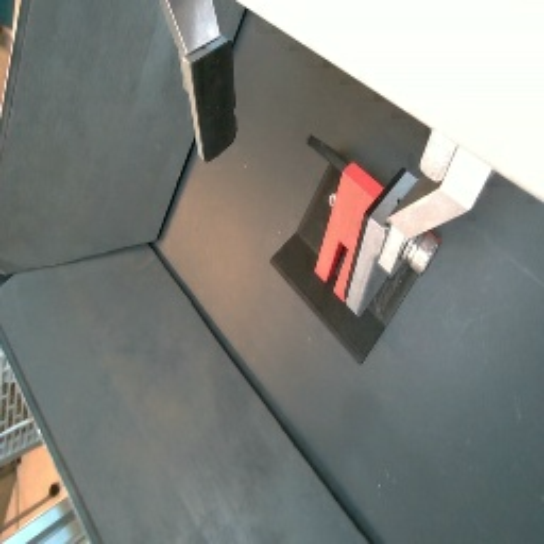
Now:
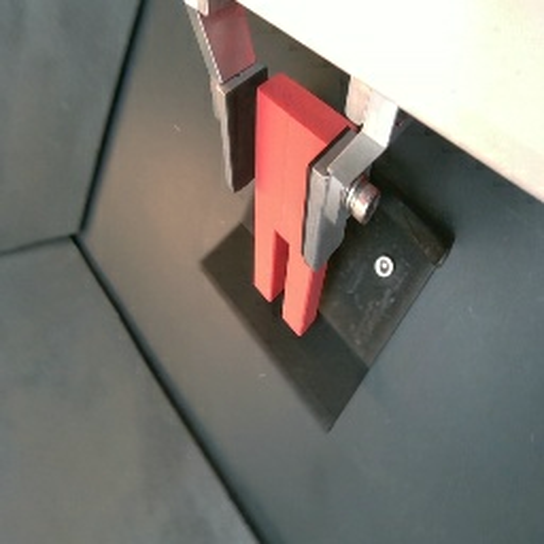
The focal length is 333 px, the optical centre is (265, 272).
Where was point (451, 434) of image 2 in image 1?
[438, 365]
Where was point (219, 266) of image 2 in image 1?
[284, 261]
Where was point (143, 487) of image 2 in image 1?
[219, 423]
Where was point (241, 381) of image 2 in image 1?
[292, 345]
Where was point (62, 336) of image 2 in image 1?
[149, 318]
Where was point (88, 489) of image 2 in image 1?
[179, 425]
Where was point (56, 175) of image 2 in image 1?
[144, 196]
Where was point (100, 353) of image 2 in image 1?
[179, 330]
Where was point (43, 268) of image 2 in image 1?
[129, 267]
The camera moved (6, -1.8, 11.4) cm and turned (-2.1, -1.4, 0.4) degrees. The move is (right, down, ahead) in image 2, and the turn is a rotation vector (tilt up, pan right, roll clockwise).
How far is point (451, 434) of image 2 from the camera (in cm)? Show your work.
Same point in image 1: (438, 365)
Lens distortion: small, but non-square pixels can throw off triangulation
Depth ≈ 19.4 cm
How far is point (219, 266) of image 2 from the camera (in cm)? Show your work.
Same point in image 1: (284, 261)
Lens distortion: small
With the camera's turn undone = (284, 261) rotated by (2.1, 1.4, -0.4) degrees = (292, 249)
Disparity in x = 292 - 219 = 73 px
Pixels from centre = 292 - 265 = 27 px
Depth = (focal length × move right - pixels from centre × move ahead) / disparity = (333 × 6 - 27 × 11.4) / 73 = (1998 - 307.8) / 73 = 1690.2 / 73 = 23.2 cm
